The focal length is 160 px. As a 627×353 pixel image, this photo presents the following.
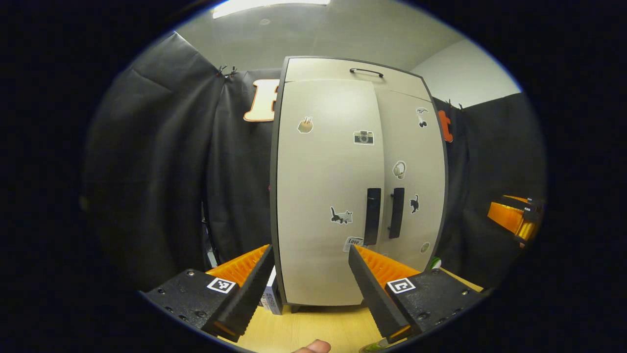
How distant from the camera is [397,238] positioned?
377 millimetres

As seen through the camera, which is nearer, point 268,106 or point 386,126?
point 386,126

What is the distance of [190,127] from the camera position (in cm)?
50.2

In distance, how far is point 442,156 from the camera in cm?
38.3

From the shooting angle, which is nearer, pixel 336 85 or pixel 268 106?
pixel 336 85

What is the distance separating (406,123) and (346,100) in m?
0.20

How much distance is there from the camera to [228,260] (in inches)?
26.46

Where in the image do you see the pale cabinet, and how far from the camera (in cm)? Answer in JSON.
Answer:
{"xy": [352, 186], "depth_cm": 35.3}

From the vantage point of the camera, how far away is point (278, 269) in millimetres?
361

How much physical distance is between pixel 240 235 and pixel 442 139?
101.6 cm

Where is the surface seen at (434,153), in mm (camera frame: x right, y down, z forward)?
(388, -93, 383)

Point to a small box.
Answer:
(269, 296)

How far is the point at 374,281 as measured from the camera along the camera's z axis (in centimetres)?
7.6

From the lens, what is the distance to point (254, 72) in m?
0.68

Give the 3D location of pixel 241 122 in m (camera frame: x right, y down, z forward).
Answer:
(-0.368, -0.331, 0.701)

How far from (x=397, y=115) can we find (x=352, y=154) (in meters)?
0.22

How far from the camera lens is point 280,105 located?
37.3 cm

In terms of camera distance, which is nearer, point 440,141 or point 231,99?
point 440,141

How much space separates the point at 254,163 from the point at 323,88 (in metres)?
0.52
